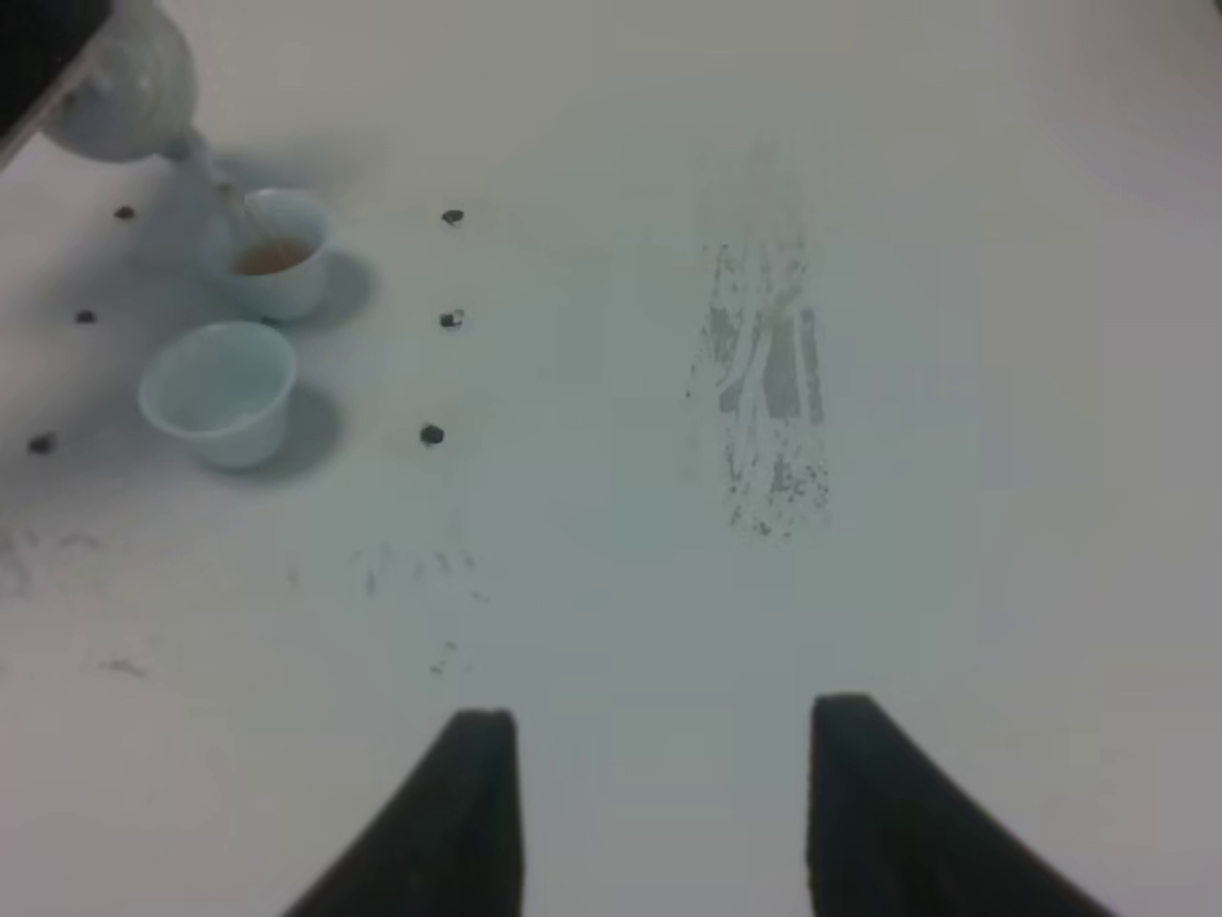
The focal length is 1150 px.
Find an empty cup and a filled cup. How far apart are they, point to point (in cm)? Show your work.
Empty cup: pixel (214, 392), depth ≈ 46.9 cm
Filled cup: pixel (279, 255), depth ≈ 50.5 cm
Gap across the image ≈ 6.4 cm
Depth gap = 50.5 - 46.9 = 3.6 cm
Straight-line distance = sqrt(gap across the image^2 + depth gap^2) = sqrt(6.4^2 + 3.6^2) = 7.3 cm
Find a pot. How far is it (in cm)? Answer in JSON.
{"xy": [125, 85], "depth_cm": 47.0}
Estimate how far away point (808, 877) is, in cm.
36.2
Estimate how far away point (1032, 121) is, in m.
0.602
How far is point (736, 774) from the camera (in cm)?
38.4
